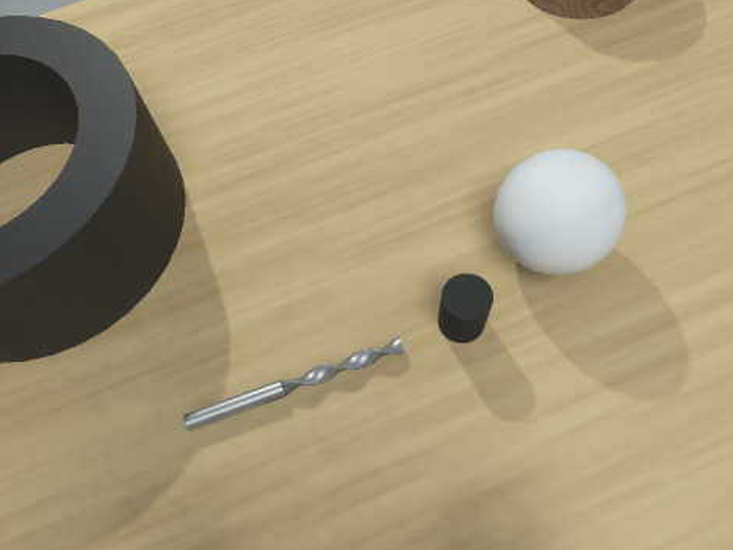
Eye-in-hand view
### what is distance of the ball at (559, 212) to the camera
Estimated at 177 millimetres.

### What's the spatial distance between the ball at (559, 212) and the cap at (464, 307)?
It comes to 39 millimetres.

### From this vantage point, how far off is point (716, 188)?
Approximately 221 millimetres.

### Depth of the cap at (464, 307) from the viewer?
Maybe 182 millimetres.

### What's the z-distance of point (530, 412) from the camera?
Point (530, 412) sits about 188 millimetres away.

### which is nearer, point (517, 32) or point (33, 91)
Point (33, 91) is nearer the lens.

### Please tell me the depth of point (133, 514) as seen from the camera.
180 millimetres or so.

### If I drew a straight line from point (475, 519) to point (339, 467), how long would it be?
It's about 43 millimetres.

